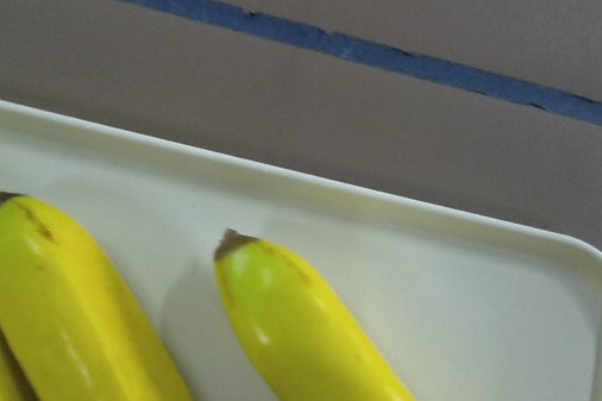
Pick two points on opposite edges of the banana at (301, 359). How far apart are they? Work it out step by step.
True size ≈ 3.3 cm
Endpoints: (269, 384), (355, 320)
Apparent size = sqrt((355 - 269)^2 + (384 - 320)^2) = 107 px
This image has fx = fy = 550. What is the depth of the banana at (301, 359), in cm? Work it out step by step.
Distance = focal length * true size / apparent size = 550 * 3.3 / 107 = 17.0 cm
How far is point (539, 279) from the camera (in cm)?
20.4
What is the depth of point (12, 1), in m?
0.211
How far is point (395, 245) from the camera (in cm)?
20.3
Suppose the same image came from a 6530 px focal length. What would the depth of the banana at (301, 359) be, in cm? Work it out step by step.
Distance = focal length * true size / apparent size = 6530 * 3.3 / 107 = 201.4 cm
